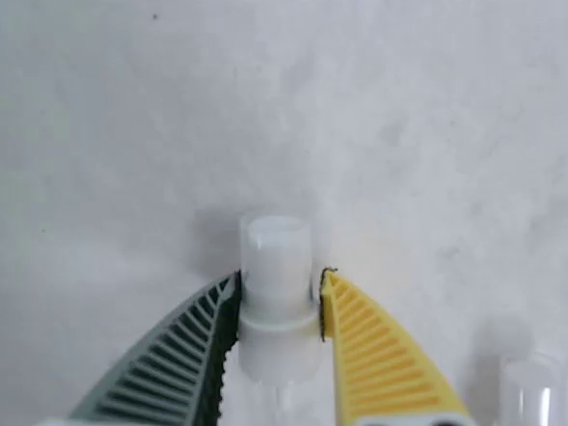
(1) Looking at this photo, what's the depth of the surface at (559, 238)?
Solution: About 12.7 centimeters
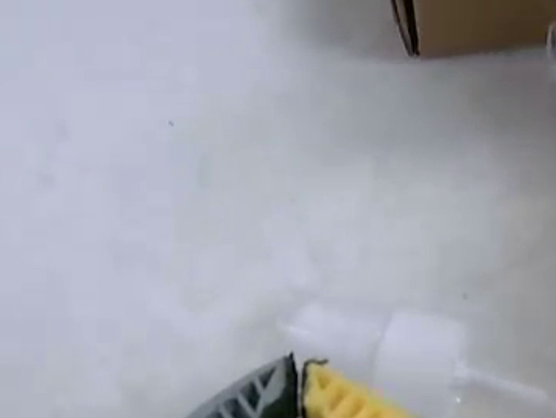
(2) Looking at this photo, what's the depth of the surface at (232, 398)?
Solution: About 12.0 centimeters
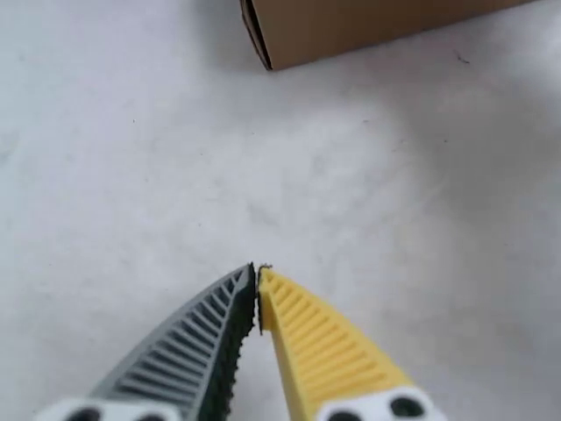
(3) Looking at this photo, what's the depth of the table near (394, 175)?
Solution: About 17.4 centimeters
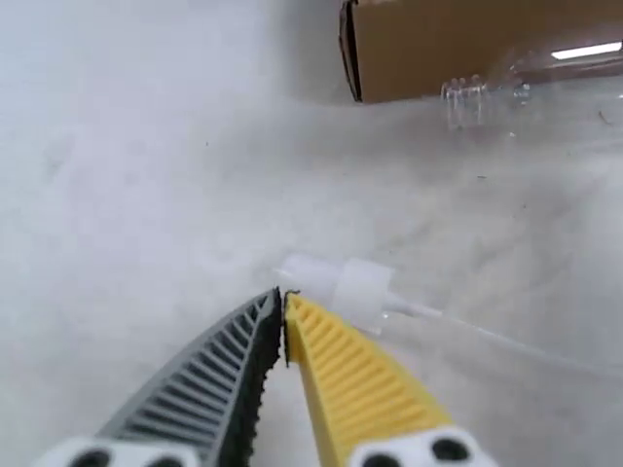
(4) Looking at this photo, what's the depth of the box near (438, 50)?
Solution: About 17.4 centimeters
